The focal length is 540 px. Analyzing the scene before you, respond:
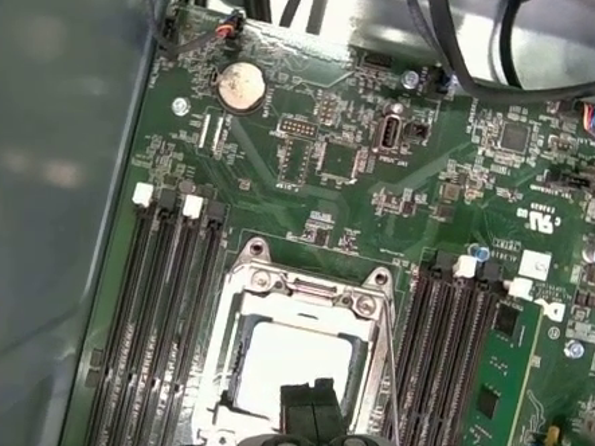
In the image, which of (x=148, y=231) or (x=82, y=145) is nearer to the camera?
(x=82, y=145)

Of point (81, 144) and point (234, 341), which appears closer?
point (81, 144)

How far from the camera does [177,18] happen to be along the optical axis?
0.224m

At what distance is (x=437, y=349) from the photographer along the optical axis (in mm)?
235

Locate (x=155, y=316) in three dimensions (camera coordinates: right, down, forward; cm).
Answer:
(-6.1, 4.0, 22.9)

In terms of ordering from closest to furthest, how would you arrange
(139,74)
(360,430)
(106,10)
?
(106,10)
(139,74)
(360,430)

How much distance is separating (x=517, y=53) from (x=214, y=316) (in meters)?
0.185

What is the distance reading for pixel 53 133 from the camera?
149 mm

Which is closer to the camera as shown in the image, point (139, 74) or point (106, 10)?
point (106, 10)

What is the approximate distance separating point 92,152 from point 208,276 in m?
0.073

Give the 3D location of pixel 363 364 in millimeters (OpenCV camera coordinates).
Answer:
(28, 60, 231)

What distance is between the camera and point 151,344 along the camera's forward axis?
22.9cm

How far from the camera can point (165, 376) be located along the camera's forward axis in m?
0.230

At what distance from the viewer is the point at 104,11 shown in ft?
0.535

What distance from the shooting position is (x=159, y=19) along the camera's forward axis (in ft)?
0.711

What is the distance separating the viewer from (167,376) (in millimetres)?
230

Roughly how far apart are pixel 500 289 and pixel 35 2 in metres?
0.201

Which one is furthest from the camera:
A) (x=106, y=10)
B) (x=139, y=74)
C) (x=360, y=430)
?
(x=360, y=430)

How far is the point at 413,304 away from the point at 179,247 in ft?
0.340

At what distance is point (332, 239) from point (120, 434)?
0.124 metres

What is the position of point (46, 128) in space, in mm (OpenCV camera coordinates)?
(-70, -26, 144)

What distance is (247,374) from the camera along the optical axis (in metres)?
0.226

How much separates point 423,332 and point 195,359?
0.099m
